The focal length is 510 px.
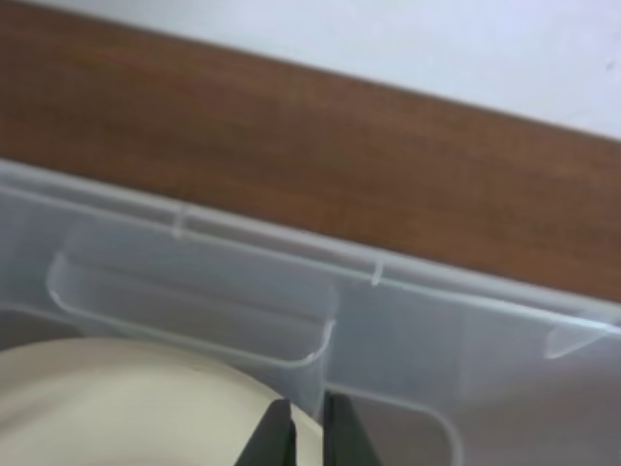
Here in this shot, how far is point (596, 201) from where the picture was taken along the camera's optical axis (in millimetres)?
304

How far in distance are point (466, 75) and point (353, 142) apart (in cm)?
7.8

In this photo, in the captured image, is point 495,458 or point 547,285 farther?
point 547,285

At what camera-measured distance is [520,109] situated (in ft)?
1.051

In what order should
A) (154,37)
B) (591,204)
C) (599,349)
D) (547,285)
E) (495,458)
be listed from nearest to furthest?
(599,349)
(495,458)
(547,285)
(591,204)
(154,37)

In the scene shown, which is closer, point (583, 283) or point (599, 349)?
point (599, 349)

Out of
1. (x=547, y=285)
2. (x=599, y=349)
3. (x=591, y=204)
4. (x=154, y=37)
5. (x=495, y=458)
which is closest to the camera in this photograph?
(x=599, y=349)

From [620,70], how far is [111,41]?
0.298 m

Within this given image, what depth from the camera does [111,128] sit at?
0.968ft

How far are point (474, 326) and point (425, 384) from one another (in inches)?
3.22

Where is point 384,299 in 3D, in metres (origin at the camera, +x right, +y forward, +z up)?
(0.019, 0.133, -0.017)

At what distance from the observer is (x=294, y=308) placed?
15.3cm

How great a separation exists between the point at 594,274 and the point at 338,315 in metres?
0.200

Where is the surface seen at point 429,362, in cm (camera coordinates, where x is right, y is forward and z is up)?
(4.2, 18.1, -4.6)

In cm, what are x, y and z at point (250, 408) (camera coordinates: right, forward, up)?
(-1.9, 16.0, -5.5)

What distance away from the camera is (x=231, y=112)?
12.08 inches

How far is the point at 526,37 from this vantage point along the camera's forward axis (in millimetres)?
275

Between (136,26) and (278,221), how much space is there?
16.5 centimetres

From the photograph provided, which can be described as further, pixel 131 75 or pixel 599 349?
pixel 131 75

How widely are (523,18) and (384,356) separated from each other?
19.3 centimetres

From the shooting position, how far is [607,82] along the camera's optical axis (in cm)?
28.9

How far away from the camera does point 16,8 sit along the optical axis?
32.5 centimetres

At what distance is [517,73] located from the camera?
29.7 centimetres
